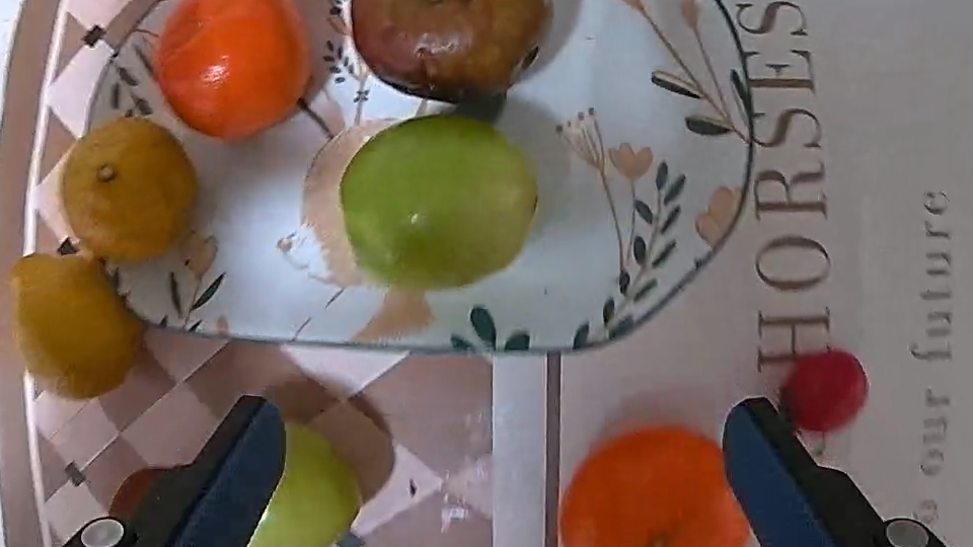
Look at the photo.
Query: Which is at less depth: the brownish apple near [452, 11] or the plate?
Result: The brownish apple.
Query: For a two-finger grasp, how wide is the green apple near [441, 199]?
Result: About 5.8 centimetres.
